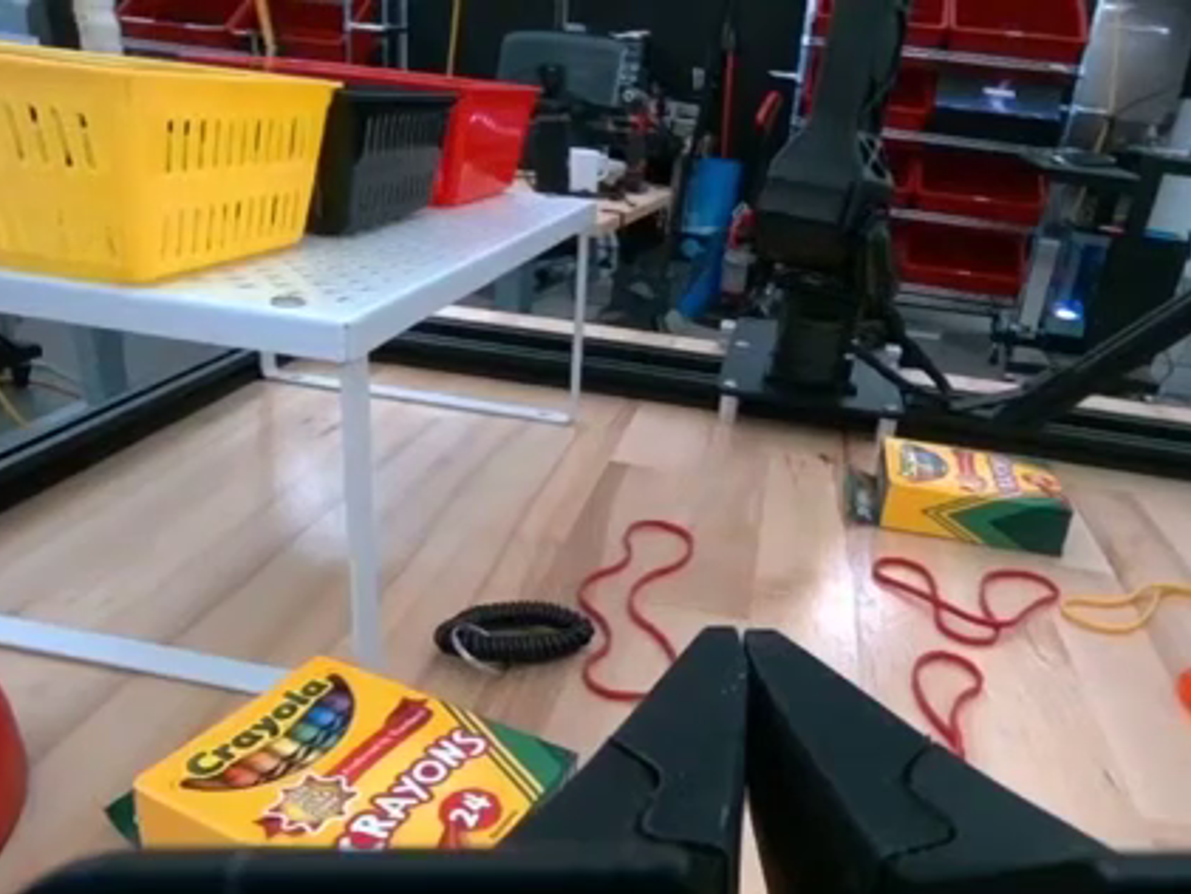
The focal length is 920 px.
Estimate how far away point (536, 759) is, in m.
0.261
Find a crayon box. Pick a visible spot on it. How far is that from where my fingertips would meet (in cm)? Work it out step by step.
Where the fingertips would meet: pixel (746, 677), depth ≈ 11.0 cm
Crayon box: pixel (326, 762), depth ≈ 25.3 cm
Forward = object depth - fingertip depth = 25.3 - 11.0 = 14.3 cm
Right of the fingertips ≈ -10.3 cm
Down from the fingertips ≈ 4.9 cm
Total distance = sqrt(forward^2 + right^2 + down^2) = sqrt(14.3^2 + (-10.3)^2 + 4.9^2) = 18.3 cm
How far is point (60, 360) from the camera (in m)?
2.684
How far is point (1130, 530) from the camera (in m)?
0.523
